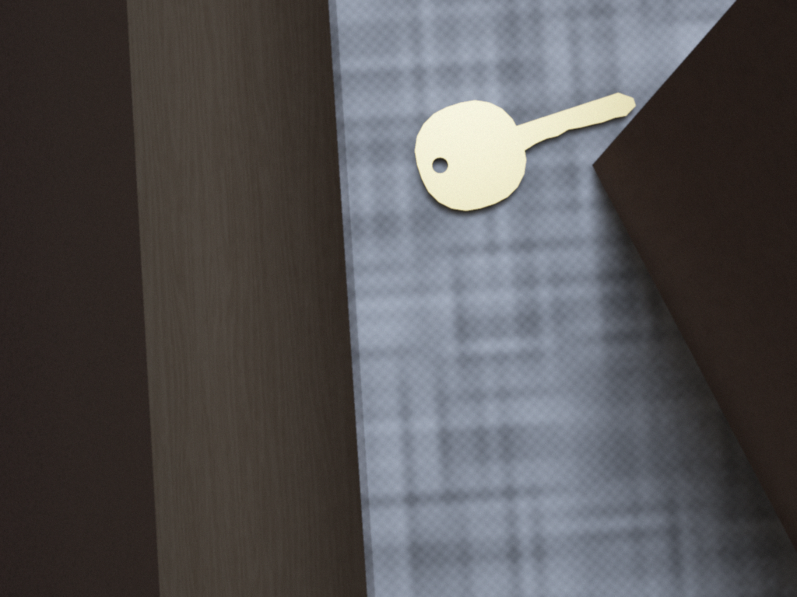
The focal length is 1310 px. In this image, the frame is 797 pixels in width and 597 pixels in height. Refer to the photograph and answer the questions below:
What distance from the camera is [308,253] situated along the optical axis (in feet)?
3.48

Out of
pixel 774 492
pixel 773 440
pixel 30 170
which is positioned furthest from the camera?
pixel 30 170

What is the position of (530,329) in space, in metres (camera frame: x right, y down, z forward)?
(0.032, 0.008, 0.317)

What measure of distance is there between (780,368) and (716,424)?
0.229 feet

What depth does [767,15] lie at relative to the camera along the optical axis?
0.562 feet

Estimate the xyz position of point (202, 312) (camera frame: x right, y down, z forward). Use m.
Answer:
(-0.159, 0.011, 1.060)

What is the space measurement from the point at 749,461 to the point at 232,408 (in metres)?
0.77

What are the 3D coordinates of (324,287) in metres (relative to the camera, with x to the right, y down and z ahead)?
(-0.060, -0.009, 1.060)

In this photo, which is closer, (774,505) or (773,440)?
(773,440)

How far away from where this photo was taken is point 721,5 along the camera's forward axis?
32.2 cm

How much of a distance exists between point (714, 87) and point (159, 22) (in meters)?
0.92

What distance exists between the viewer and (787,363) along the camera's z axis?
0.24 m

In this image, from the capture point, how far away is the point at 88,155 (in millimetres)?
904

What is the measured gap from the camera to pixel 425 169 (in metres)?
0.32

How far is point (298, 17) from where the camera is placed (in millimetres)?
1074

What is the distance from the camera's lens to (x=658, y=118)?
0.799 ft

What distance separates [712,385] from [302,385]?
0.76 metres

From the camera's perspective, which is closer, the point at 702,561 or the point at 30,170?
the point at 702,561

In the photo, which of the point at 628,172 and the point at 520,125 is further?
the point at 520,125

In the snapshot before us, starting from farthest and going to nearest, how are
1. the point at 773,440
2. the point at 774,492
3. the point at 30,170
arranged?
the point at 30,170 → the point at 774,492 → the point at 773,440

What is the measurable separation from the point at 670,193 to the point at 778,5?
0.319 ft

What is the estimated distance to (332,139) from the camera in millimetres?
1067

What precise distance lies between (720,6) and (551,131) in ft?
0.17
